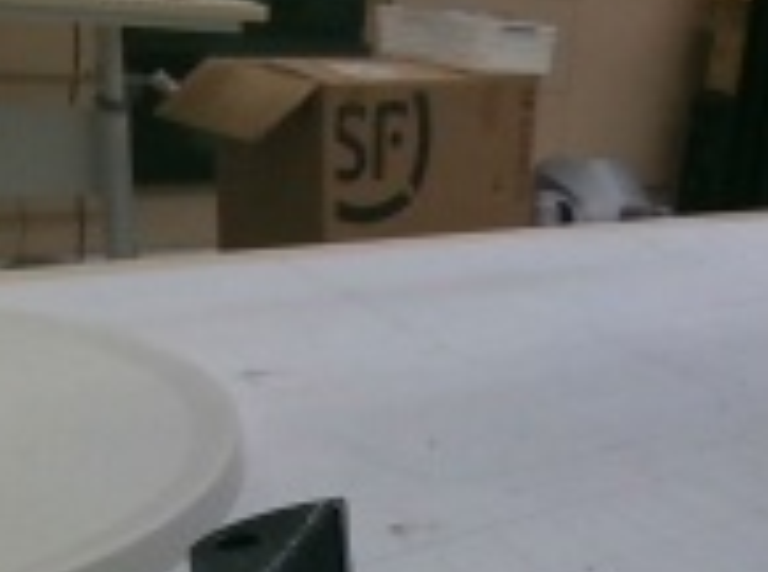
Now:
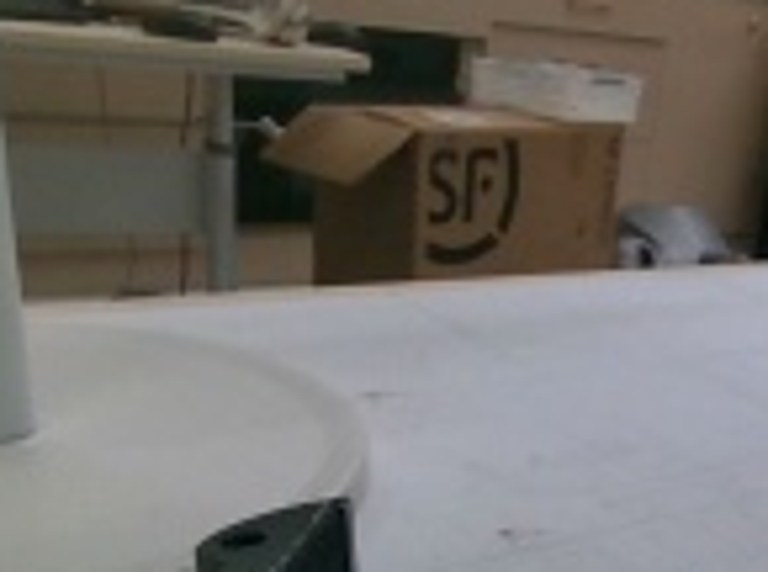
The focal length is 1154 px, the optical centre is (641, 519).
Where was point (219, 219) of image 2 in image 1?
[115, 181]
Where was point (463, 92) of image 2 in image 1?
[369, 43]
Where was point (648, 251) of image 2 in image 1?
[568, 207]
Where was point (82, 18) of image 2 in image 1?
out of view
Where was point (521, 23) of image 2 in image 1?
out of view
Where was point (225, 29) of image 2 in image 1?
out of view
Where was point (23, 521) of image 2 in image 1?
out of view
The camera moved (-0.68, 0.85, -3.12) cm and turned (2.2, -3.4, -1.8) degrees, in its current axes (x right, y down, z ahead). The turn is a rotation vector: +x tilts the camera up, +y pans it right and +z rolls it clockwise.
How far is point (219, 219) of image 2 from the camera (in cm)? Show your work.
In image 1: (115, 181)
Lens distortion: small
With the camera's turn undone = (115, 181) rotated by (-2.2, 3.4, 1.8) degrees = (210, 221)
Disparity in x = 210 - 219 = -9 px, too small to triangulate
Depth by eye ~ 204.0 cm
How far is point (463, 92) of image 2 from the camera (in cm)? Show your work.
In image 1: (369, 43)
Lens distortion: small
With the camera's turn undone = (369, 43) rotated by (-2.2, 3.4, 1.8) degrees = (458, 92)
Disparity in x = 458 - 463 = -5 px, too small to triangulate
Depth by eye ~ 252.5 cm
